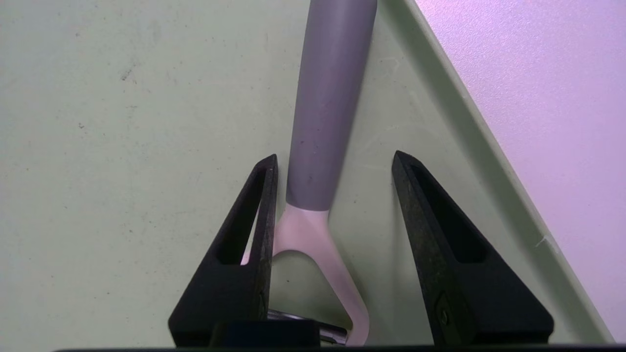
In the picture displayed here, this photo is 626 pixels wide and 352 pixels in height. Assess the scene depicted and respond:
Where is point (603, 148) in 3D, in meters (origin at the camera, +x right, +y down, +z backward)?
(0.125, -0.011, -0.133)

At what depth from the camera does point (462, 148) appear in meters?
0.137

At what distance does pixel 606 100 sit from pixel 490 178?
5.6cm

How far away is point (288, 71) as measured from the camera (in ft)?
0.459

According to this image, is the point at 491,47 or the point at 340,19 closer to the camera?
the point at 340,19

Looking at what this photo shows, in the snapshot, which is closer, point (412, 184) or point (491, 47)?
point (412, 184)

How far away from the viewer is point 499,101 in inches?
5.29

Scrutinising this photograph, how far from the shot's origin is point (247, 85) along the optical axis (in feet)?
0.464

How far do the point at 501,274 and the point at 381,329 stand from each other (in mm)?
89

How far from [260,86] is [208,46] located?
0.029m

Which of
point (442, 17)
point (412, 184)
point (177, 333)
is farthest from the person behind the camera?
point (442, 17)

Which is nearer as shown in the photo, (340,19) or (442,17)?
(340,19)

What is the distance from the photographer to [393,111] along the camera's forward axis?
137mm

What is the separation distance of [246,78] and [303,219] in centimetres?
6.7

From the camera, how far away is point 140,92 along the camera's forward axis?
145 millimetres

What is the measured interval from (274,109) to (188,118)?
0.040m

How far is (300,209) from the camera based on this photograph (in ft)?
0.438

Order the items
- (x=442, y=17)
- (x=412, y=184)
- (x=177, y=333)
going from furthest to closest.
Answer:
(x=442, y=17), (x=412, y=184), (x=177, y=333)

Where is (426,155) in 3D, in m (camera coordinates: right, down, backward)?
(0.051, -0.008, -0.138)

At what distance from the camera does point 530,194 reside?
0.452 feet

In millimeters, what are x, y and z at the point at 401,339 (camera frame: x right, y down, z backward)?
(43, 78, -148)

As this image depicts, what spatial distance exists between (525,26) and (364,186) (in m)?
0.095

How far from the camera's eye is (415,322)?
14.7cm
